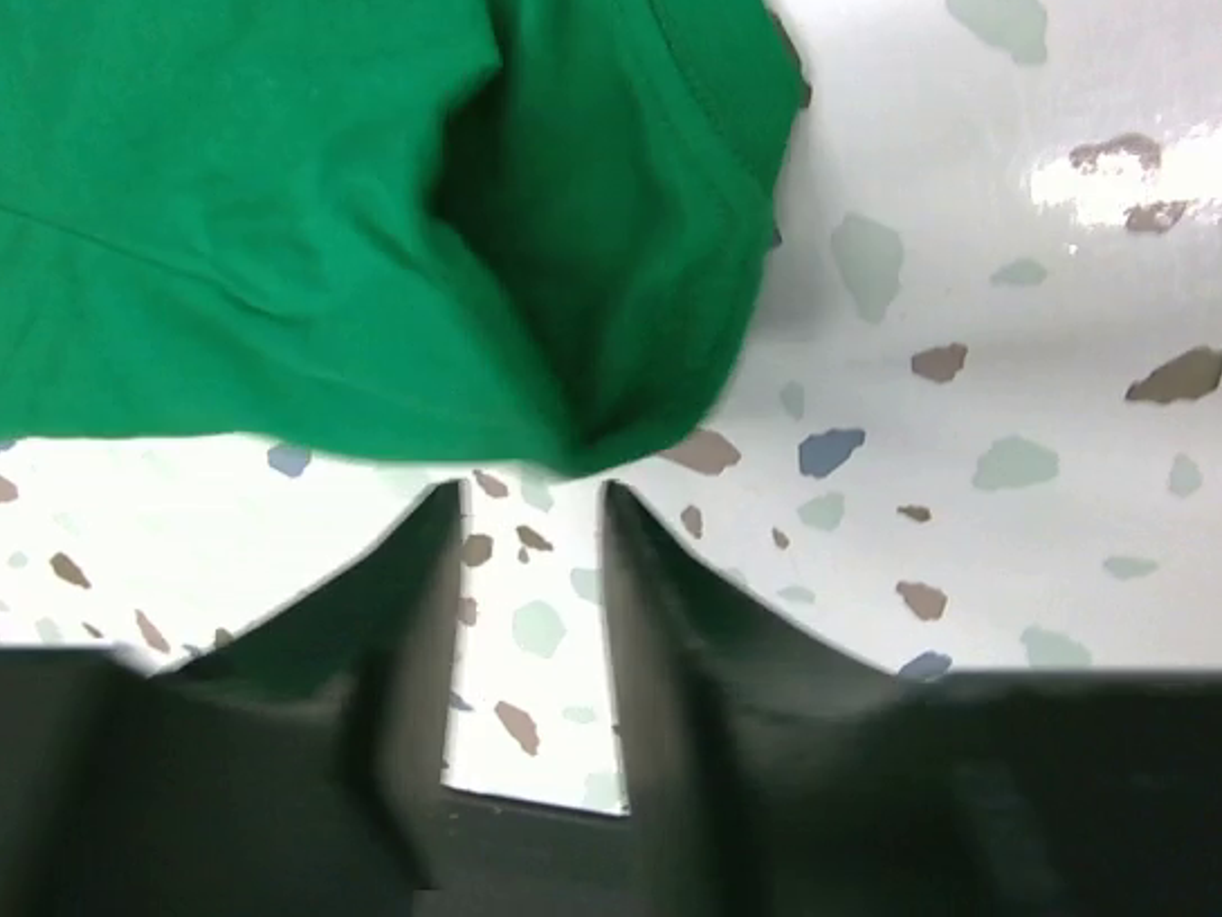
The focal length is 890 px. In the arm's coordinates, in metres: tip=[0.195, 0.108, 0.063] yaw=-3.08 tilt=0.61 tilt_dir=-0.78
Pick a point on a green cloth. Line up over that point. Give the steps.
Green cloth: at (365, 147)
Spot straight below the gripper: (611, 409)
Offset right in the picture ≈ -0.055 m
Offset up in the picture ≈ 0.048 m
Picture right, in the arm's axes = (cos(yaw), sin(yaw)) = (cos(-3.08), sin(-3.08)) = (-0.998, -0.062)
Picture up, in the arm's axes = (-sin(yaw), cos(yaw)) = (0.062, -0.998)
Move = offset right × picture right + offset up × picture up = -0.055 × (-0.998, -0.062) + 0.048 × (0.062, -0.998) = (0.058, -0.044) m
Goal = tip + move = (0.195, 0.108) + (0.058, -0.044) = (0.253, 0.064) m
Length of the move = √(0.058² + (-0.044)²) = 0.073 m
Already lined up (within 0.02 m)? 0.073 ≥ 0.02, so no
